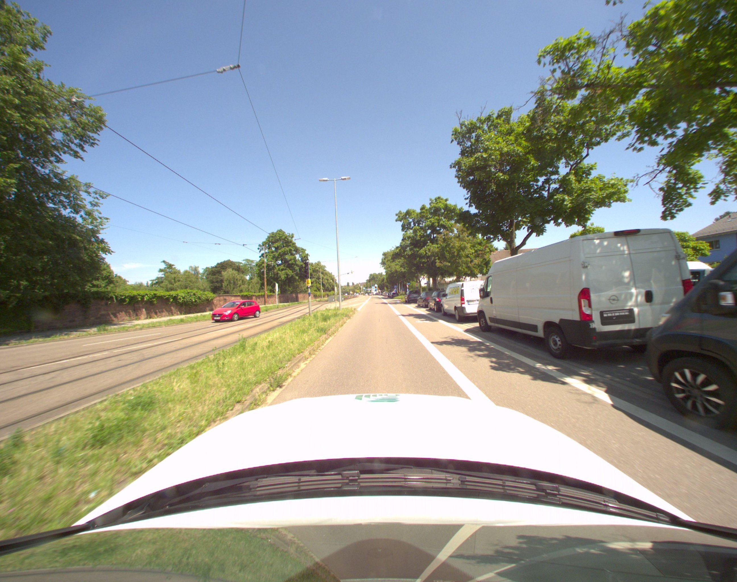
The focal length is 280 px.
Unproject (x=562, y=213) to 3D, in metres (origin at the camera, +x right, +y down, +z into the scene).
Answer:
(8.01, -3.17, 11.71)

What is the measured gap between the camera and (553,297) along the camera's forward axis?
589cm

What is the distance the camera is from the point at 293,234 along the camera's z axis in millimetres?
61301

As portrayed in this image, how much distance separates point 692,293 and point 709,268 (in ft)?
0.97

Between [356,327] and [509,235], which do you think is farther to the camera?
[509,235]

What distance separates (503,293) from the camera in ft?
26.6

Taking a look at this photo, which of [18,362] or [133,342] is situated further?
[133,342]

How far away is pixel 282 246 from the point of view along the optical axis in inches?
2364

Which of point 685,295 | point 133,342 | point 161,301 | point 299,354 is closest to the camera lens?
point 685,295

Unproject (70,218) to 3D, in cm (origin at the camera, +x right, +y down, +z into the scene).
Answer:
(-1944, -446, 1770)

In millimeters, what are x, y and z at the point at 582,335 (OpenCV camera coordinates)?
(3924, 850, 5178)

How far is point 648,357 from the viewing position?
3.62 meters

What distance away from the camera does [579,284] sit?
5.15 meters

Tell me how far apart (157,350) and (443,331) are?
971 centimetres

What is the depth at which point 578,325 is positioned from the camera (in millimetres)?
5236

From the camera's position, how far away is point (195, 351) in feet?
27.8

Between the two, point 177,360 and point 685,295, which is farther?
point 177,360

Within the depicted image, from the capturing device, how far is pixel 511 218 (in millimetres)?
13198

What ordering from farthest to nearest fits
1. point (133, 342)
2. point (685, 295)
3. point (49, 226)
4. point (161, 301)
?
point (161, 301) → point (49, 226) → point (133, 342) → point (685, 295)

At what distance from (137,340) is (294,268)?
48.0 metres

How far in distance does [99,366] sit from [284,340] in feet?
14.8

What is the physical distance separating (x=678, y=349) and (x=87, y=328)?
26123mm

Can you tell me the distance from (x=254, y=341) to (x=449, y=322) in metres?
8.72
